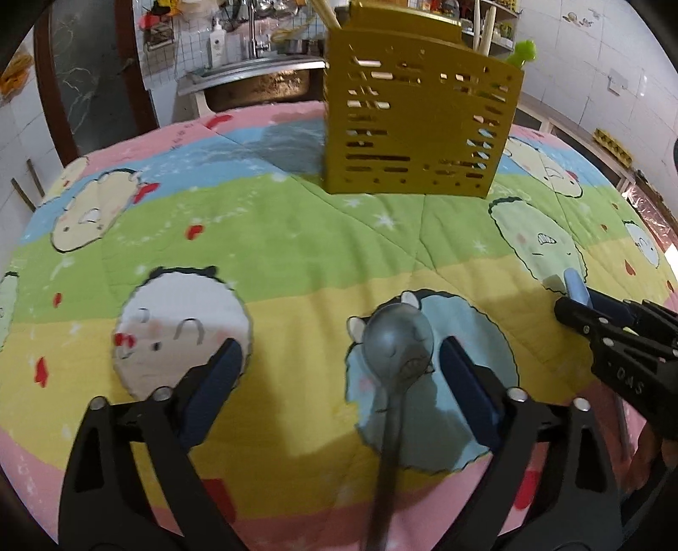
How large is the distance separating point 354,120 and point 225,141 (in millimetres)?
171

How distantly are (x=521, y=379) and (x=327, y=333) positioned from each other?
11.5 cm

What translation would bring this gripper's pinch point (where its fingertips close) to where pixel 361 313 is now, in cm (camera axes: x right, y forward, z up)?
(1.2, 0.7, 1.1)

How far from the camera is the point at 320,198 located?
0.640 feet

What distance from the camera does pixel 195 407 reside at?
0.208 ft

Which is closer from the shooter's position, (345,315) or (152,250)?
(345,315)

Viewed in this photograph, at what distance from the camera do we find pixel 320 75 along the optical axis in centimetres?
88.4

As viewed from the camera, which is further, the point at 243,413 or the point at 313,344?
the point at 313,344

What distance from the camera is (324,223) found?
0.586 feet

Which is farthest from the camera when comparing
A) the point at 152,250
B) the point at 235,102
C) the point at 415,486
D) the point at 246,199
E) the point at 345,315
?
the point at 235,102

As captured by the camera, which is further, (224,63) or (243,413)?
(224,63)

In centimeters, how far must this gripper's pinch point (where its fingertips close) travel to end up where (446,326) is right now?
5.9

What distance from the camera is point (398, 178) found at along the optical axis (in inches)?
7.78

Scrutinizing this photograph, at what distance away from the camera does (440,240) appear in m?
0.173

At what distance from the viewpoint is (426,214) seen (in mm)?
189

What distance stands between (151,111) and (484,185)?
60.56 inches

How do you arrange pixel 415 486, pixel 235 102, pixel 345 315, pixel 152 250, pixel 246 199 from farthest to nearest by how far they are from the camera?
pixel 235 102 → pixel 246 199 → pixel 152 250 → pixel 345 315 → pixel 415 486

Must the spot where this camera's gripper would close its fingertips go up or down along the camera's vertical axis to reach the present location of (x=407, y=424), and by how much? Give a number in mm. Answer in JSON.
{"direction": "down", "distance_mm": 36}

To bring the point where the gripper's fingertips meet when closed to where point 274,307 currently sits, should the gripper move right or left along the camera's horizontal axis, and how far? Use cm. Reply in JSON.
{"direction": "left", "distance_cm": 3.5}

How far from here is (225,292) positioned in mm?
142

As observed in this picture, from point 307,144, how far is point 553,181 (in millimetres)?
322

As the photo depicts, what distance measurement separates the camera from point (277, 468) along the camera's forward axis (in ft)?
0.288

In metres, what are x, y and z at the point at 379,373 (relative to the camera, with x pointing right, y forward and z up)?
(0.019, 0.118, -0.050)

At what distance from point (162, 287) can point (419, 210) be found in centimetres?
19.1

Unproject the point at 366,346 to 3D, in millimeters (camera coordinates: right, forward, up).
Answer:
(14, 127, -38)

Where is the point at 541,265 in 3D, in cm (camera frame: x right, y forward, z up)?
(16.1, 16.2, 0.3)
